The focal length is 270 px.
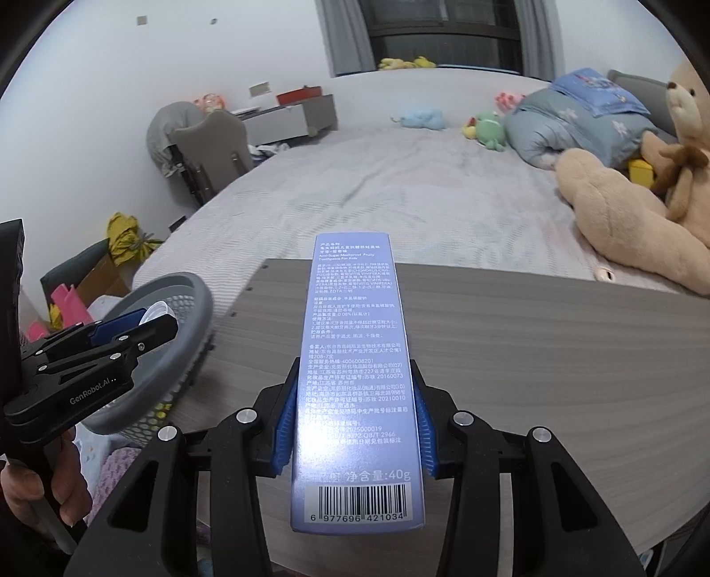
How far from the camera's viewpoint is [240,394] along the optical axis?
8.41 inches

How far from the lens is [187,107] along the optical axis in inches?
43.70

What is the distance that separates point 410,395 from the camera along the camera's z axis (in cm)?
9.3

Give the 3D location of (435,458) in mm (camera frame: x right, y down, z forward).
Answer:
(23, 47, 67)

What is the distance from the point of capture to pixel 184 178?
1.312 meters

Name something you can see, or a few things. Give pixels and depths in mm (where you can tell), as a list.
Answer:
- tabletop (555,356): 187 mm
- bed (400,191): 684 mm
- bin (195,306): 263 mm
- lid (155,310)

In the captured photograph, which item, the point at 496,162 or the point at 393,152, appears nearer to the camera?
the point at 496,162

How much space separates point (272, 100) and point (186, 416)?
195.6 centimetres

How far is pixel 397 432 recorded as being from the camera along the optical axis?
0.084 metres

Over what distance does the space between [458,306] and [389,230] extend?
1.094ft

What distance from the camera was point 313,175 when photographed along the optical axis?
0.872m

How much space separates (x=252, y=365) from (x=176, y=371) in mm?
78

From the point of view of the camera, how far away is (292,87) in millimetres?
1364

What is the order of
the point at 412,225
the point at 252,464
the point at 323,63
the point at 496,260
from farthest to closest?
the point at 323,63, the point at 412,225, the point at 496,260, the point at 252,464

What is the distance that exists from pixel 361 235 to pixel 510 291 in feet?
0.609

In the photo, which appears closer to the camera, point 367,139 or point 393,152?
point 393,152

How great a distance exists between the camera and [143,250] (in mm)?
1165

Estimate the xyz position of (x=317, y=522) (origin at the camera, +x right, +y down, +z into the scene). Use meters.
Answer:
(-0.011, 0.069, 0.061)
